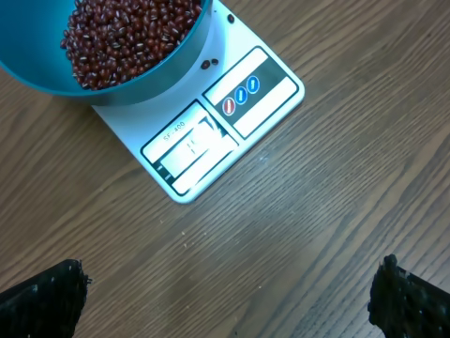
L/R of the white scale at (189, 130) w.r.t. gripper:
Left.
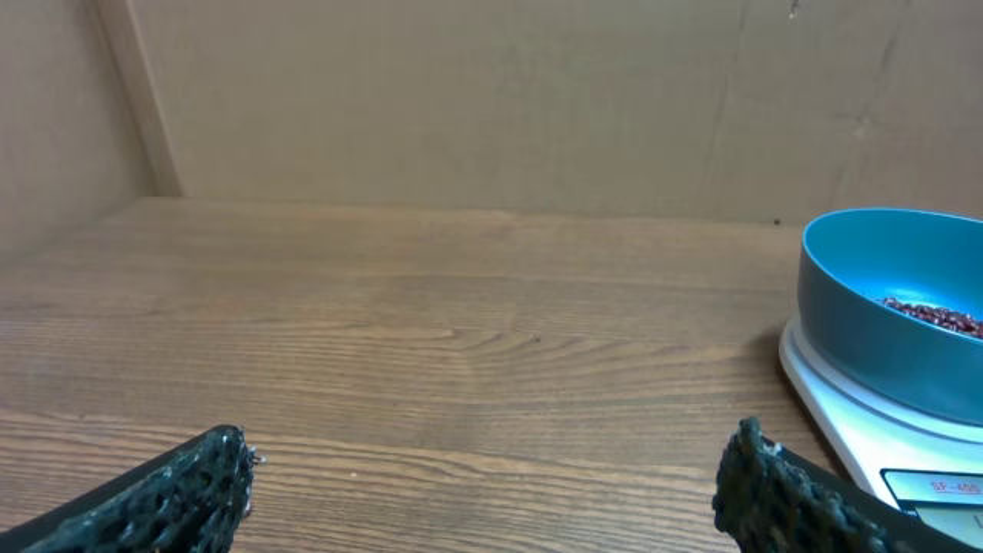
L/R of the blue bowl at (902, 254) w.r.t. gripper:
Right.
